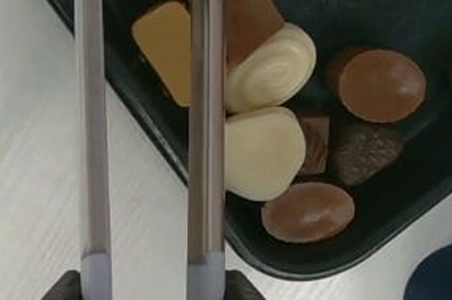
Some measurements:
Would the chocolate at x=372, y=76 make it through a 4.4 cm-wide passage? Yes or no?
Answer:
yes
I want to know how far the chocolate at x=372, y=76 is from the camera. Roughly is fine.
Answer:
23 cm from the camera.
